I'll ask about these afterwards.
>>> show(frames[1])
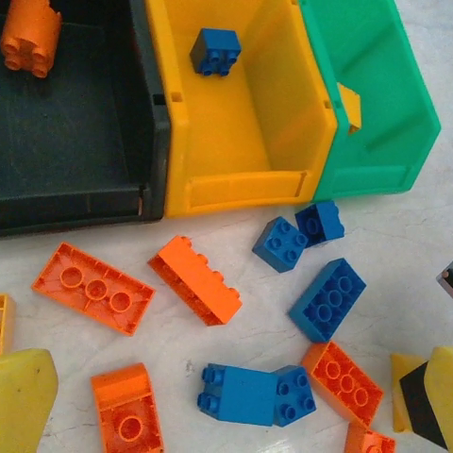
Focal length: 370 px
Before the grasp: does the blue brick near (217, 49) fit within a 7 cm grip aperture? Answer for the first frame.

yes

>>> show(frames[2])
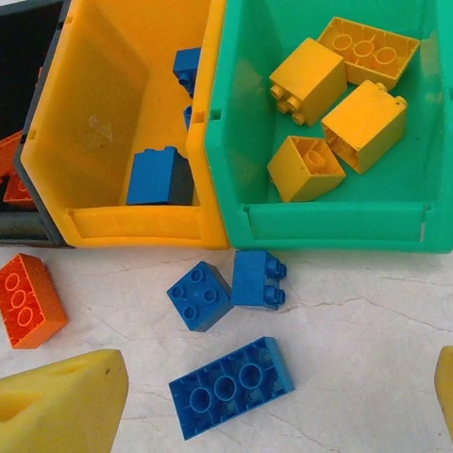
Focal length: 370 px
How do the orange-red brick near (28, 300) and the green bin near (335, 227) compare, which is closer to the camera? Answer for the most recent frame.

the green bin

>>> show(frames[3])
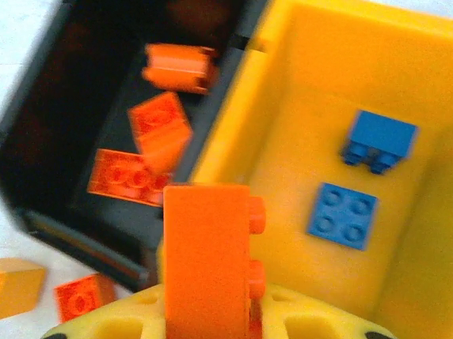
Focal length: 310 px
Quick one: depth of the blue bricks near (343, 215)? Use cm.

approximately 17.5 cm

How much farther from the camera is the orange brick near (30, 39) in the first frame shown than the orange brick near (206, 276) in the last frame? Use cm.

15.9 cm

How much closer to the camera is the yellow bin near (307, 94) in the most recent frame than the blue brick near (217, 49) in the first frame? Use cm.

8.2 cm

